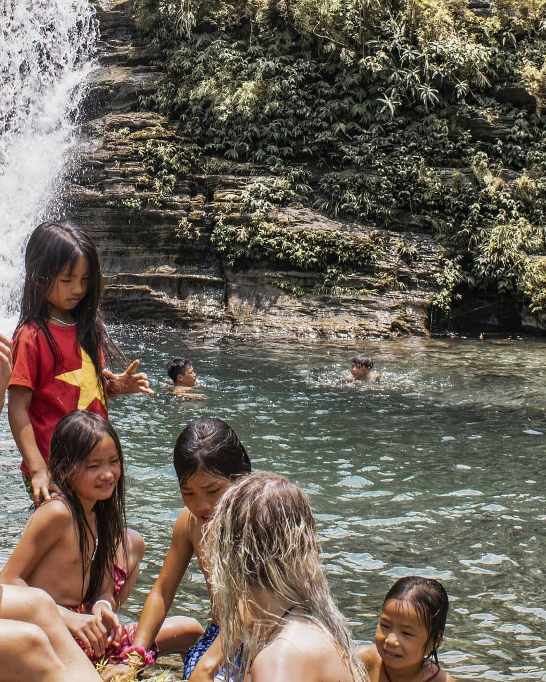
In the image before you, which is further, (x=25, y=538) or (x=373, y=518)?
(x=373, y=518)

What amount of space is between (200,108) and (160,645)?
50.1ft

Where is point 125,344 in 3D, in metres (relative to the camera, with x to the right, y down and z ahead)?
(-2.31, 0.05, 15.49)

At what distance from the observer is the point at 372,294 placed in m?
17.7

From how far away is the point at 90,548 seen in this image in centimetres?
455

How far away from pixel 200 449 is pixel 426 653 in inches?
48.2

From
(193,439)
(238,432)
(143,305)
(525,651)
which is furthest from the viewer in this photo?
(143,305)

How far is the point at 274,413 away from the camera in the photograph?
1152 centimetres

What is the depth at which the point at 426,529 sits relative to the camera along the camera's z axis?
26.7ft

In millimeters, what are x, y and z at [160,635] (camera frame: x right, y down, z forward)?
(-562, 1446, 5040)

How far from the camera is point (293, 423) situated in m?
11.1

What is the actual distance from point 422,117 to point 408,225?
220 cm

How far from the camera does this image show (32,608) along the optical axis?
3.78 metres

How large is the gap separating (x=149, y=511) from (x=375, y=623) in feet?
8.79

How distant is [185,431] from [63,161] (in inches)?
603

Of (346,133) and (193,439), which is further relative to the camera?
(346,133)

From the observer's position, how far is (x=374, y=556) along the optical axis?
750cm

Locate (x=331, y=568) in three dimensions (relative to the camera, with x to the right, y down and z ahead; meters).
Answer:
(0.40, 1.58, 7.23)

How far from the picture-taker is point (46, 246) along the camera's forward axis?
493 centimetres

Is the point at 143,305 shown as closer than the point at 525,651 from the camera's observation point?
No

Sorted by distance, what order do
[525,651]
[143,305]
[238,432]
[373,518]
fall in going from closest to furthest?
[525,651] < [373,518] < [238,432] < [143,305]

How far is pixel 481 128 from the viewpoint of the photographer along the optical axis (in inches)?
751

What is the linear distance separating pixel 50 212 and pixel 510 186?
853cm
